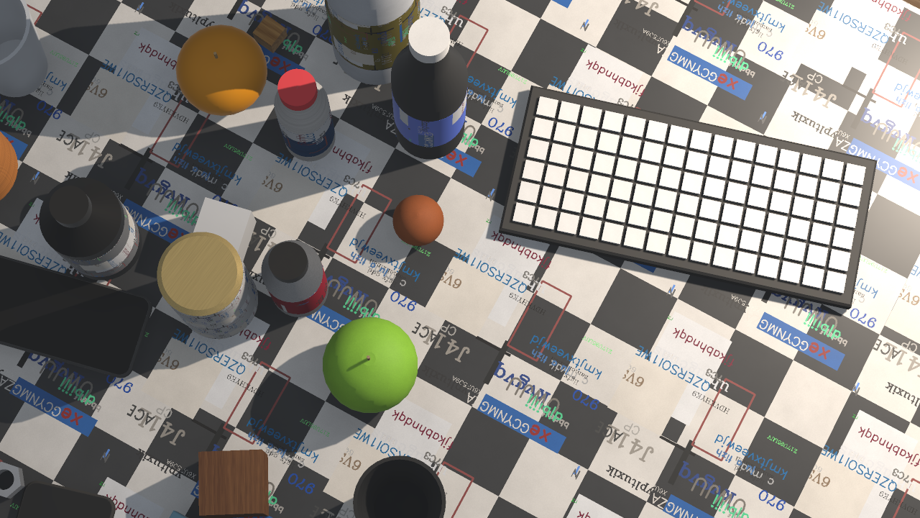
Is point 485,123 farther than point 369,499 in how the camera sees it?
Yes

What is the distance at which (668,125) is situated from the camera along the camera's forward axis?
1.418 metres

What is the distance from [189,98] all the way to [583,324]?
37.9 cm

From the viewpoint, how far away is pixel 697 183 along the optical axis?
1406 millimetres

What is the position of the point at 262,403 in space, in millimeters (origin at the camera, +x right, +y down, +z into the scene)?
(-163, 119, 1379)

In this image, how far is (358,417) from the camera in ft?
4.522

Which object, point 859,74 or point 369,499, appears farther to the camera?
point 859,74

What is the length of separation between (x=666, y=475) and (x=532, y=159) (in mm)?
286

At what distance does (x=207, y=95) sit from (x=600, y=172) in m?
0.334

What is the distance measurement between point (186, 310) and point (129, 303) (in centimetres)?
13.2

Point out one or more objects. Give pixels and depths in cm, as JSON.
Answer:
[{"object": "bottle", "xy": [295, 278], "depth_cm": 128.2}]

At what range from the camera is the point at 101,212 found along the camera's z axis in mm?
1294

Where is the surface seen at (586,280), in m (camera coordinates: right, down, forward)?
(0.106, 0.018, 1.405)

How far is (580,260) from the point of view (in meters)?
1.408

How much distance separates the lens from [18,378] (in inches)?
54.33

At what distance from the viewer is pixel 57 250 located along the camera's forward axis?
130.4cm

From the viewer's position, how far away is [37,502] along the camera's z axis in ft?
4.435
